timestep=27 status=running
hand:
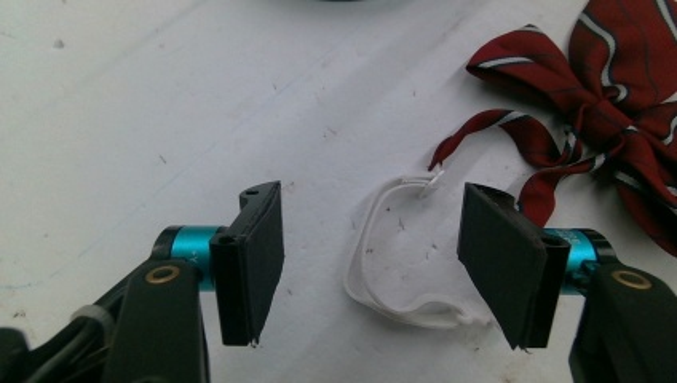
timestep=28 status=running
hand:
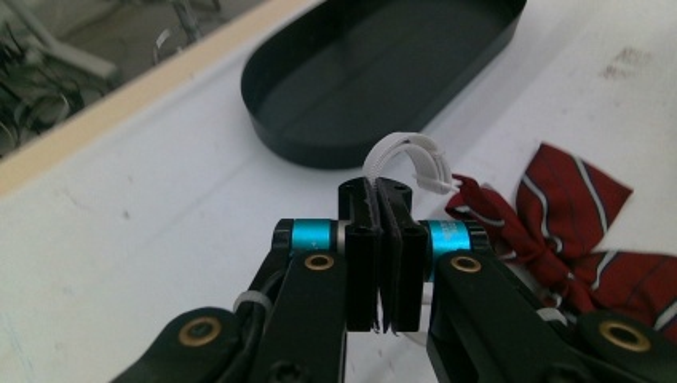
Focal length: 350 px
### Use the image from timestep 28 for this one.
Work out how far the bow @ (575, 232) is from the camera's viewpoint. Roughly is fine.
It's about 21 centimetres away.

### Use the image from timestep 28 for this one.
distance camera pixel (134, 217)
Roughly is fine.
About 25 centimetres.

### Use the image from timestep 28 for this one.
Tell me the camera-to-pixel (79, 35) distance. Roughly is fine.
About 154 centimetres from the camera.

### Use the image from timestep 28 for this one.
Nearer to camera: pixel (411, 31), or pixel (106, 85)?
Closer: pixel (411, 31)

